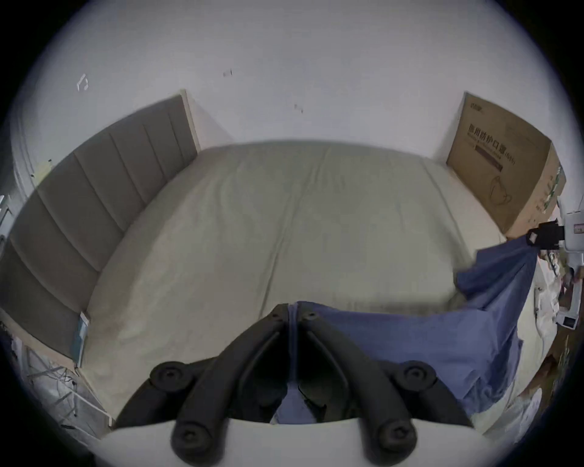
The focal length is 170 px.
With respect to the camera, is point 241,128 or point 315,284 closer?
point 315,284

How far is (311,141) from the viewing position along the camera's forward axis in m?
0.771

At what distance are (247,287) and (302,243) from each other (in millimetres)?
143

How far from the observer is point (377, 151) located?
0.705 meters

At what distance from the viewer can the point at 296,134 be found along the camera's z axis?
2.556 feet

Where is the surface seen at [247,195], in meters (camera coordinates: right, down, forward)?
(-0.130, -0.112, 0.481)

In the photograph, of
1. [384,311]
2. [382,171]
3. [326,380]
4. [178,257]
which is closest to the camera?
[326,380]

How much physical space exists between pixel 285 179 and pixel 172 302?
1.501ft

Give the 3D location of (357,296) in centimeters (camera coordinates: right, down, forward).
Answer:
(11.5, 11.0, 28.0)

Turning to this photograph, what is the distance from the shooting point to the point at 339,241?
0.360 m

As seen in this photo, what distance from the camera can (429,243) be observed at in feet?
1.129

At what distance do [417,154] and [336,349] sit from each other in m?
1.090

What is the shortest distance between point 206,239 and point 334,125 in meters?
0.764

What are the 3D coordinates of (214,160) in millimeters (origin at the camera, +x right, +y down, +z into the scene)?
(-355, -338, 695)

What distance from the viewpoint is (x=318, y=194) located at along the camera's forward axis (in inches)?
18.55

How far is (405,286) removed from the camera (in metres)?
0.281

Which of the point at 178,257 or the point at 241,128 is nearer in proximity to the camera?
the point at 178,257

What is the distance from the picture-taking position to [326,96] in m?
0.619

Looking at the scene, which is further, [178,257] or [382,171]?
[382,171]

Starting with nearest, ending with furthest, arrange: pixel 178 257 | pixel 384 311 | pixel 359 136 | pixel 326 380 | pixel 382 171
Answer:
pixel 326 380 → pixel 384 311 → pixel 178 257 → pixel 382 171 → pixel 359 136

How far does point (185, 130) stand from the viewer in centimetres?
67.6

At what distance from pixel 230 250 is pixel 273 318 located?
29.1 centimetres

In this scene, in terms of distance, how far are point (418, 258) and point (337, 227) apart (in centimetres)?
20.4
